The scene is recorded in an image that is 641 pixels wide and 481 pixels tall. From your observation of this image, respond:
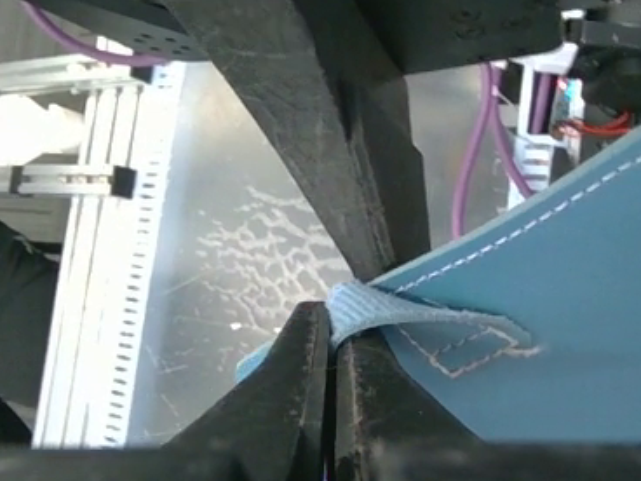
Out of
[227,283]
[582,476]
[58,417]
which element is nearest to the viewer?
[582,476]

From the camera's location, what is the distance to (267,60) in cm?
11.9

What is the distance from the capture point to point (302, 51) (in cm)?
11.7

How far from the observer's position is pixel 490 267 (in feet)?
0.408

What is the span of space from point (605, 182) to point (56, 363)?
728 mm

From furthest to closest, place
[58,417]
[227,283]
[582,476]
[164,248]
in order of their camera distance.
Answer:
[58,417], [164,248], [227,283], [582,476]

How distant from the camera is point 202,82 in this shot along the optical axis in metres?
0.704

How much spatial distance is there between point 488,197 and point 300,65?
44.0 centimetres

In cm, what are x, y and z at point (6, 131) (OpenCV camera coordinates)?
(-35.0, -12.2, 84.7)

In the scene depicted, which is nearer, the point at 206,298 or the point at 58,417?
the point at 206,298

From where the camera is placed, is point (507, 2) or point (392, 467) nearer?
point (392, 467)

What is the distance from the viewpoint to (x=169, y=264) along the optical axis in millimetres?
697

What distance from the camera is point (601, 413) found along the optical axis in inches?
5.81

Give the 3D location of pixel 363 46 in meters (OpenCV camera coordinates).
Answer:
(0.008, -0.035, 0.136)

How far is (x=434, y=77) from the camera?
57.2 centimetres

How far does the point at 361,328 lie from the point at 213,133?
58.9 centimetres

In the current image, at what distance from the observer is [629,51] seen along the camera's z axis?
0.372 m

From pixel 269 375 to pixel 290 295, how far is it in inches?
20.49

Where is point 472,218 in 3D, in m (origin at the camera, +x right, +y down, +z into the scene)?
(0.112, -0.016, 0.546)

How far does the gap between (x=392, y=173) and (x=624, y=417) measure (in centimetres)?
6.7

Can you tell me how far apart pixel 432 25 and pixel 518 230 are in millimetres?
55

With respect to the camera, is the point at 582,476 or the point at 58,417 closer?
the point at 582,476

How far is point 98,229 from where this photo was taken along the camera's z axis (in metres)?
0.755
